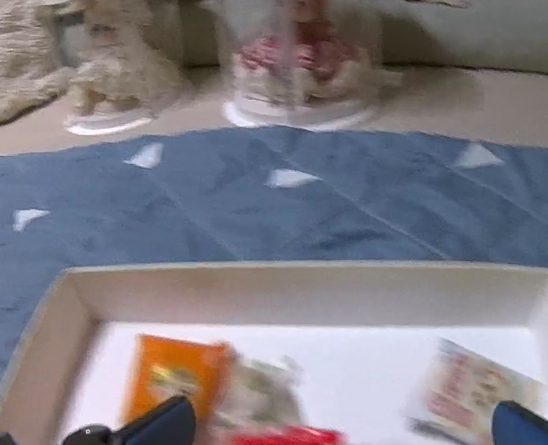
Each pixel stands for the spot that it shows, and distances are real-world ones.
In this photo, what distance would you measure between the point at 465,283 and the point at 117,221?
29.4 cm

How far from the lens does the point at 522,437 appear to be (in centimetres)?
9.5

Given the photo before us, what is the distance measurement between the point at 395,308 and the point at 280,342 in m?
0.076

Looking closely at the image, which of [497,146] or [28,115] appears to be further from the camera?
[28,115]

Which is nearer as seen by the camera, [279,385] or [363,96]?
[279,385]

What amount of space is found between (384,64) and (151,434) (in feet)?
2.265

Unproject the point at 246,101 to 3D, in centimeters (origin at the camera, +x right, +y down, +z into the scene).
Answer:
(-3.8, -15.4, 57.2)

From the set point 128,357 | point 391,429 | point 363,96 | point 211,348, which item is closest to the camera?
point 391,429

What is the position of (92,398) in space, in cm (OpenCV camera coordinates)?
(-12.2, 10.9, 27.0)

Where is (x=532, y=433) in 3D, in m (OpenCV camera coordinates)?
(0.062, 0.050, 0.090)

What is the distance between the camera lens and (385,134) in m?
0.449

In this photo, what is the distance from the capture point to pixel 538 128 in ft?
1.664

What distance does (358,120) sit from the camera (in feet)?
1.791

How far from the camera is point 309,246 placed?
34.5cm

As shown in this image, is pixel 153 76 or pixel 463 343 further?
pixel 153 76

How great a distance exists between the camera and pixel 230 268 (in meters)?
0.283

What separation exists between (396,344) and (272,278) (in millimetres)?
88

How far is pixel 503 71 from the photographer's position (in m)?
0.659

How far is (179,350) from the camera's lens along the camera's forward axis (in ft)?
0.843

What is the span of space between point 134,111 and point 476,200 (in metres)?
0.466

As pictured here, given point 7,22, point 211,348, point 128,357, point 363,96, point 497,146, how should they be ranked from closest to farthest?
point 211,348
point 128,357
point 497,146
point 363,96
point 7,22

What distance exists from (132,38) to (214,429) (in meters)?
0.519

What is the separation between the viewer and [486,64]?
2.161ft
